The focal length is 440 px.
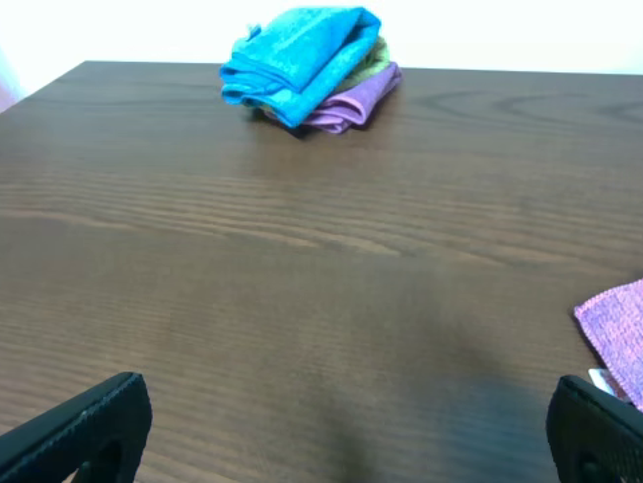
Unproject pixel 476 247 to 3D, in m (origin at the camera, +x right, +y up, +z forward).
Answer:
(0.116, -0.005, 0.321)

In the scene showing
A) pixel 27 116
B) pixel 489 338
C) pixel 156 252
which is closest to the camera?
pixel 489 338

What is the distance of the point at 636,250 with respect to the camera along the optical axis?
30.5 cm

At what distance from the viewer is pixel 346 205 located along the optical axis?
37.2 cm

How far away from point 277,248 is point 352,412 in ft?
0.47

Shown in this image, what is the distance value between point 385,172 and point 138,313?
238 millimetres

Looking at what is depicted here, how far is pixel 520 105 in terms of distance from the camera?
47.6 cm

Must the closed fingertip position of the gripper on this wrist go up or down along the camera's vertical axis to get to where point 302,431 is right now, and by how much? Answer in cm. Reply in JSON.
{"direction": "down", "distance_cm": 6.8}

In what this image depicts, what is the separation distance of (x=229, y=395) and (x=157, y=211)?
0.20 metres

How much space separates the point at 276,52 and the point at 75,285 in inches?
10.19

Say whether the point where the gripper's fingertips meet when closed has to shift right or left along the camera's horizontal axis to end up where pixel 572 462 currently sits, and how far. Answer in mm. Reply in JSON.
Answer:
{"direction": "right", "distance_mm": 46}

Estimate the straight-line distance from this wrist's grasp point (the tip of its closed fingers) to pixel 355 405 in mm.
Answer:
157

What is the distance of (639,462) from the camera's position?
0.06 meters

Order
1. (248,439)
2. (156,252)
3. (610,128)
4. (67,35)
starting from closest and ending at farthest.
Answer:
(248,439), (156,252), (610,128), (67,35)

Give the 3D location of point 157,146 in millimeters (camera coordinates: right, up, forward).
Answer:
(-174, 101, 472)

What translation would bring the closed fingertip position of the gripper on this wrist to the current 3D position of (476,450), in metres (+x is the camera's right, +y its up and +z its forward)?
(0.075, -0.072, 0.122)

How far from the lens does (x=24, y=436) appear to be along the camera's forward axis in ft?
0.22

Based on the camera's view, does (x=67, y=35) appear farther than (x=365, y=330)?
Yes

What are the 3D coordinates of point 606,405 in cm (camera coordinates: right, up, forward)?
(5.1, -2.9, 7.4)

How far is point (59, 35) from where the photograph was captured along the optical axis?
2.298 feet

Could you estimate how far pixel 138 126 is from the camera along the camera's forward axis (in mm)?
510

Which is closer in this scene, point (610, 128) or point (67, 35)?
point (610, 128)

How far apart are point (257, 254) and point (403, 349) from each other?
0.14 meters

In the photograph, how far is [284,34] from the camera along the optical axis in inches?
16.85

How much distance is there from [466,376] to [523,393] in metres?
0.03

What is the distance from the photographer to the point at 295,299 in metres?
0.30

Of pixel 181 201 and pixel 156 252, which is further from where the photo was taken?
pixel 181 201
